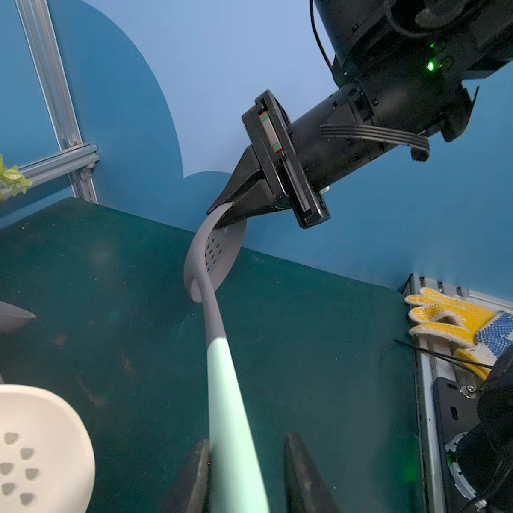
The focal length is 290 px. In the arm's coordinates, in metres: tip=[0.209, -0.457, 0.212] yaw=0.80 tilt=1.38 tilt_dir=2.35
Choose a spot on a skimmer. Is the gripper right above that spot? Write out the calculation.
Skimmer: pixel (220, 360)
Where the gripper would land: (245, 442)
Error right in the picture ~ -0.010 m
Error up in the picture ~ 0.028 m
Picture right, in the arm's axes = (cos(yaw), sin(yaw)) = (cos(0.80), sin(0.80)) = (0.697, 0.717)
Picture up, in the arm's axes = (-sin(yaw), cos(yaw)) = (-0.717, 0.697)
Move = error right * picture right + error up * picture up = -0.010 * (0.697, 0.717) + 0.028 * (-0.717, 0.697) = (-0.027, 0.012) m
New position = tip + move = (0.209, -0.457) + (-0.027, 0.012) = (0.182, -0.445) m
Length of the move = sqrt((-0.027)**2 + 0.012**2) = 0.030 m
Lined up (within 0.02 m)? 0.030 >= 0.02, so no
